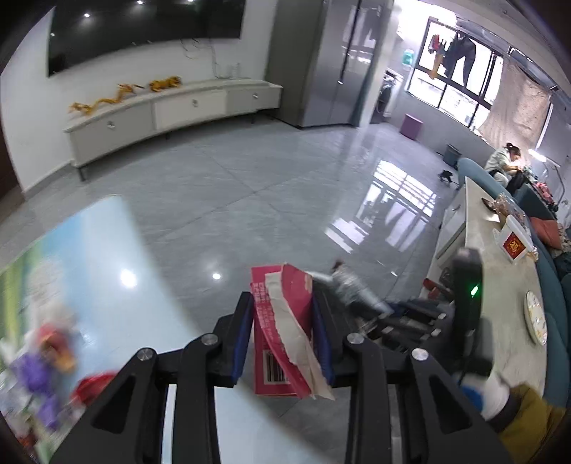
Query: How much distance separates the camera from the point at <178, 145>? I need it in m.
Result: 1.36
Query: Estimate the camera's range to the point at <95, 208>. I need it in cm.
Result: 27
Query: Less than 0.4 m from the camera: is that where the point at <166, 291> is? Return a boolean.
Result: true
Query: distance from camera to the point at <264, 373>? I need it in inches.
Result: 4
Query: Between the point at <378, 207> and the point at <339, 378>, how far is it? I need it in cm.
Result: 130
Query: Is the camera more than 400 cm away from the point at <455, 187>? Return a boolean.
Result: false
